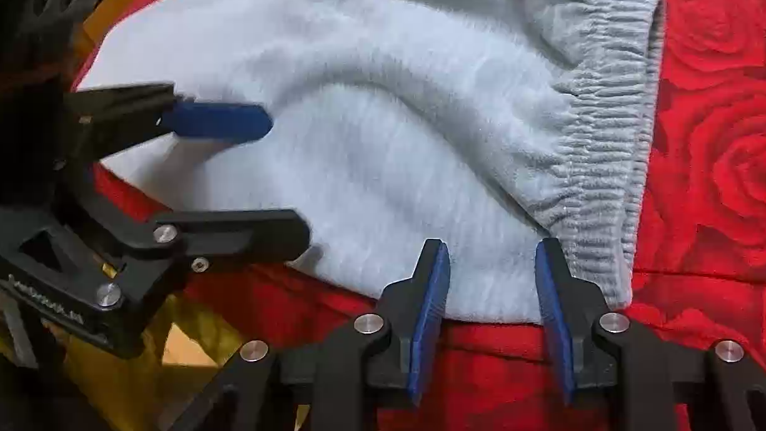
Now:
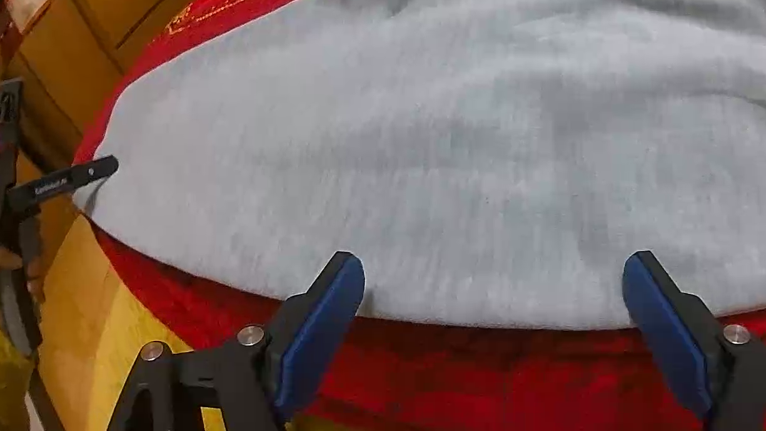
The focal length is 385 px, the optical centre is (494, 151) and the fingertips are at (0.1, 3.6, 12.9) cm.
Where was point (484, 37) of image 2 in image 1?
[278, 16]
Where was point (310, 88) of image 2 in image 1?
[193, 45]
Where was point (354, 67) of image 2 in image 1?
[219, 31]
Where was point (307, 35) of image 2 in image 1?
[214, 0]
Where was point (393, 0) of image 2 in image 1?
out of view
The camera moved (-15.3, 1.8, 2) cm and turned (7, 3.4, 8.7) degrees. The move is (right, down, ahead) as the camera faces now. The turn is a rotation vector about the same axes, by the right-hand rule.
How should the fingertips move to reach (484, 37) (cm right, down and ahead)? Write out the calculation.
Match in image 1: (278, 16)
Lens distortion: too large to triangulate
Depth by eye: about 18.5 cm
Right of the camera = (x - centre x) * depth / focal length = (484 - 494) * 18.5 / 385 = -0.5 cm
Down from the camera = (y - centre y) * depth / focal length = (37 - 151) * 18.5 / 385 = -5.5 cm
From the fingertips = (right, down, depth) - fingertips = (-0.5, -5.5, 18.5) - (0.1, 3.6, 12.9) = (-0.6, -9.1, 5.6) cm
Would closing now pinch that exact spot? no
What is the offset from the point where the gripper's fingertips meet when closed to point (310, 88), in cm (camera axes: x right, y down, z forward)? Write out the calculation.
Match in image 1: (193, 45)
Lens distortion: too large to triangulate
Depth by eye: about 19.5 cm
Right of the camera: about -10.2 cm
Down from the camera: about -3.5 cm
From the fingertips = (right, down, depth) - fingertips = (-10.2, -3.5, 19.5) - (0.1, 3.6, 12.9) = (-10.3, -7.1, 6.6) cm
Would closing now pinch that exact spot? no
